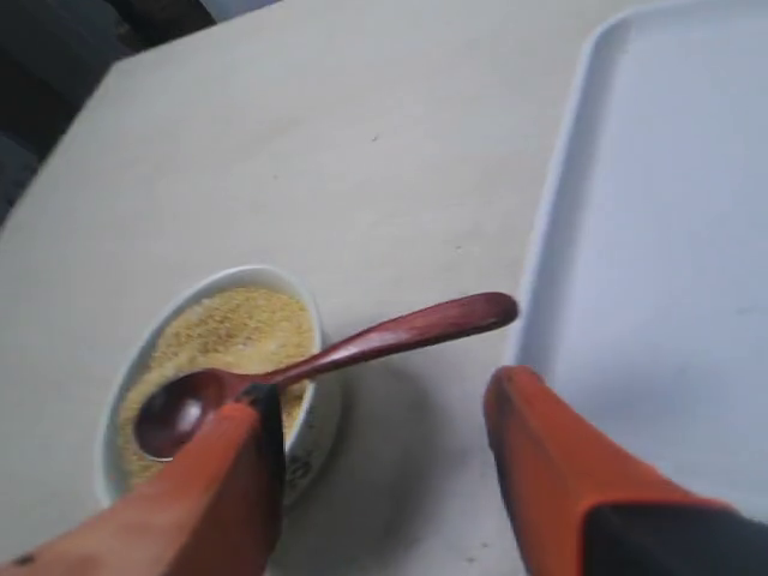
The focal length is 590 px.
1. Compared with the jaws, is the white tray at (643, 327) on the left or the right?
right
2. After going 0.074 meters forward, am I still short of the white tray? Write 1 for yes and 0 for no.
1
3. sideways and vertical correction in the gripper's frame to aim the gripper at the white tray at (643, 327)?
0.100 meters right, then 0.029 meters down
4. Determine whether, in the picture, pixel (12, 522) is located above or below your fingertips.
below
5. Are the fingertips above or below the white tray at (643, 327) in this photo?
below
